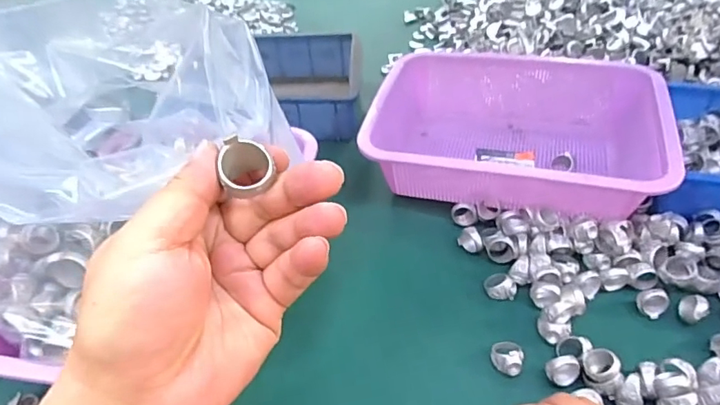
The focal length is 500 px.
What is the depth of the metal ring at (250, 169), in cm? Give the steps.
Edge pixels: (237, 135), (237, 198)
Actual span ≈ 2.6 cm
Span in pixels = 198 − 135 = 63 px
Distance = focal length × actual span ÷ span in pixels = 500 × 2.6 ÷ 63 = 20.6 cm
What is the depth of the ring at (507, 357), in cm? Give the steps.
Edge pixels: (508, 341), (508, 376)
Actual span ≈ 2.9 cm
Span in pixels = 376 − 341 = 35 px
Distance = focal length × actual span ÷ span in pixels = 500 × 2.9 ÷ 35 = 41.4 cm
